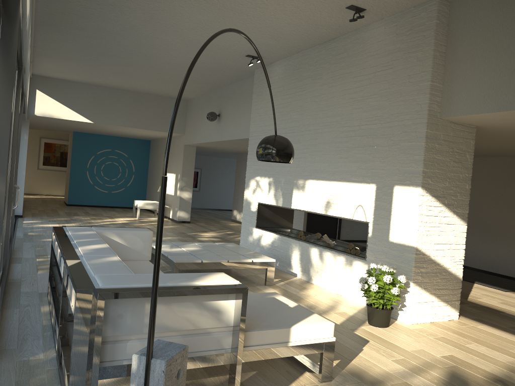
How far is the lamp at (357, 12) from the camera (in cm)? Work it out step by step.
Endpoints: (346, 9), (365, 9)
True size ≈ 19.2 cm
Apparent size = 365 - 346 = 19 px
Focal length ≈ 450 px
Depth = focal length · true size / apparent size = 450 · 19.2 / 19 = 454.7 cm
